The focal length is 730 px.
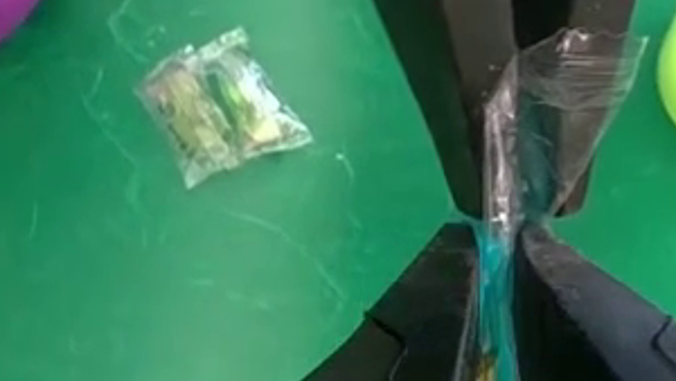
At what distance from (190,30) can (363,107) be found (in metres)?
0.106

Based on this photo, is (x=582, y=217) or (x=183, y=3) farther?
(x=183, y=3)

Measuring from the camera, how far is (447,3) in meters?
0.090

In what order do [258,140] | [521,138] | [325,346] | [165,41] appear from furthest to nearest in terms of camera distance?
[165,41]
[258,140]
[325,346]
[521,138]

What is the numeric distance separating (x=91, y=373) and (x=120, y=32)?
18.0 centimetres

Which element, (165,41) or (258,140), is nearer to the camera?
(258,140)

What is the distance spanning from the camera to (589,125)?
9.5 cm

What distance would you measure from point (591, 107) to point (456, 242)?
26mm

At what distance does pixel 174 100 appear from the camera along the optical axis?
1.289 feet

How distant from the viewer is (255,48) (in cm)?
41.2

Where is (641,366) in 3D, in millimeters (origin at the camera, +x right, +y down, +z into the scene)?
(27, 16, 63)

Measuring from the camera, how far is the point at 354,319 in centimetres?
35.8

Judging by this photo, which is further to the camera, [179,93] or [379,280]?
[179,93]

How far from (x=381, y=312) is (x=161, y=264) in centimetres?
30.4

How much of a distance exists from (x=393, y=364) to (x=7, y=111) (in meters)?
0.378

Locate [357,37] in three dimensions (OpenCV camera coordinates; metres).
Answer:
(0.012, -0.087, 0.415)

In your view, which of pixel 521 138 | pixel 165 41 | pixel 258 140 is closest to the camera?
pixel 521 138

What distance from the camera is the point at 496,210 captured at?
0.320 feet

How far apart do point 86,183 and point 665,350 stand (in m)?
0.353

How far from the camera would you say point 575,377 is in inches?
2.89

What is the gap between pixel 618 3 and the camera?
93mm

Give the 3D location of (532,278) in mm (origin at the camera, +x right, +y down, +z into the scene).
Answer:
(24, 11, 87)

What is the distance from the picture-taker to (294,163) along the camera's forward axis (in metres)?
0.387
